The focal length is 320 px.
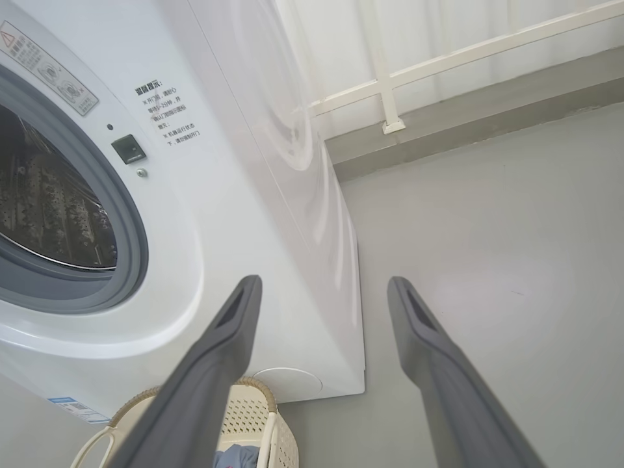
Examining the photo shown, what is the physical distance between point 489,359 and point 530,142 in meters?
0.716

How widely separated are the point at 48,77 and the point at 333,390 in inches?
19.58

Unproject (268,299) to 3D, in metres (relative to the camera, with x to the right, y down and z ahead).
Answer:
(-0.050, 0.076, 0.363)

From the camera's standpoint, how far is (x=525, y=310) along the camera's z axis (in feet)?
1.723

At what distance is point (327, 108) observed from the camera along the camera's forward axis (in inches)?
45.92

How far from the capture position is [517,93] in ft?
3.359

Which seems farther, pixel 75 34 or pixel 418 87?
pixel 418 87

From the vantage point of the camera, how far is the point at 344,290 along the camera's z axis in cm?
52.2

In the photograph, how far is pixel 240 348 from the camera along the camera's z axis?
3.19 inches

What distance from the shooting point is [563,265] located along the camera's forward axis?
565 millimetres

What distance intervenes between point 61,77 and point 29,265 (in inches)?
13.91

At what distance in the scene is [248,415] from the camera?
0.495 m

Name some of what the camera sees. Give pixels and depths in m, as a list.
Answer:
- white railing (385, 85): 1.088 m

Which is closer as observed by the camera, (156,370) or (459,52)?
(156,370)

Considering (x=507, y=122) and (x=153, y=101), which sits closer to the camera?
(x=153, y=101)

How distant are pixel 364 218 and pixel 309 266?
570mm

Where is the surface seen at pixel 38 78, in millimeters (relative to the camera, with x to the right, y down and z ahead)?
(-220, -125, 260)

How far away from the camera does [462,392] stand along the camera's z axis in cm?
6.4
